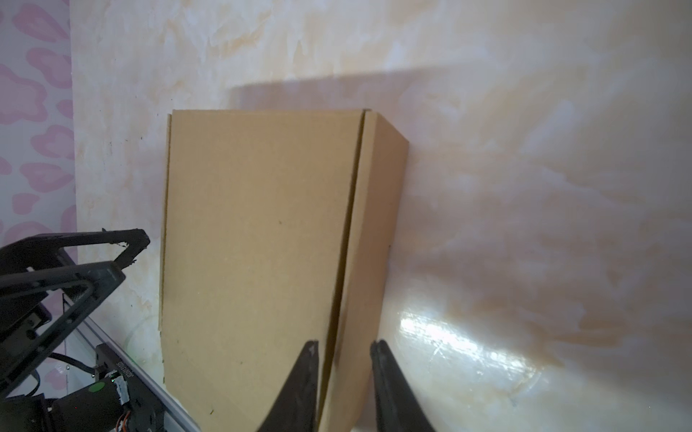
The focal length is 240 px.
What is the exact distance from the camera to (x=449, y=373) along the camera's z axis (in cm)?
13.0

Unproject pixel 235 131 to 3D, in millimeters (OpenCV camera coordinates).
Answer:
(-58, -43, 129)

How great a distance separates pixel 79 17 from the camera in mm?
380

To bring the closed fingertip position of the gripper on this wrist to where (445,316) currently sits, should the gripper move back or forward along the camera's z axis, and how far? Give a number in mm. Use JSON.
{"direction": "forward", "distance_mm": 35}

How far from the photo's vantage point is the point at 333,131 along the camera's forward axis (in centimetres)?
9.8

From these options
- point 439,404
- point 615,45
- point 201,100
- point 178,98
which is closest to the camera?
point 615,45

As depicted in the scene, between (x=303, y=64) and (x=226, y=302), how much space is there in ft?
0.50

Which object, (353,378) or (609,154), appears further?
(353,378)

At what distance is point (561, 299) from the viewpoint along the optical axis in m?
0.10

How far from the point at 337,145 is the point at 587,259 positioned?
0.11m

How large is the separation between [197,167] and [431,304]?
0.514 feet

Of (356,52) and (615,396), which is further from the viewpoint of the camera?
(356,52)

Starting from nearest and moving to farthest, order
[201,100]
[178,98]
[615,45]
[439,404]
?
1. [615,45]
2. [439,404]
3. [201,100]
4. [178,98]

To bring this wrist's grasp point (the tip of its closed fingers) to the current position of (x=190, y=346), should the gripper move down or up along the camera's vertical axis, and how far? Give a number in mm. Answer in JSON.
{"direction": "down", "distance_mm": 32}

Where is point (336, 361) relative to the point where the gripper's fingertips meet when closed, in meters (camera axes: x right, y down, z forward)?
(-0.002, 0.007, 0.008)

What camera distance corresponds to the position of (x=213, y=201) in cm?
14.2

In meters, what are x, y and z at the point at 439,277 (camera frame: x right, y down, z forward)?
(0.051, 0.030, 0.130)

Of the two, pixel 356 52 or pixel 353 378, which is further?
pixel 356 52

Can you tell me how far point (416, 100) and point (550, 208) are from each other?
3.12 inches

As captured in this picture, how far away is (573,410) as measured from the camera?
10.5 centimetres

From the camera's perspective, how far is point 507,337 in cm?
11.6

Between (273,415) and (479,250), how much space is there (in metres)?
0.11

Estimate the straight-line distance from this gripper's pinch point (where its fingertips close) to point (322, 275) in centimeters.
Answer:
2.9

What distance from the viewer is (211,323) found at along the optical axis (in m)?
0.15

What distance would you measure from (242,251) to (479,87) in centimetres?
14.2

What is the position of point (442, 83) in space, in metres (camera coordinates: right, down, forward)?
(0.050, -0.064, 0.125)

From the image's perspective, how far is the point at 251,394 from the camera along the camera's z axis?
132mm
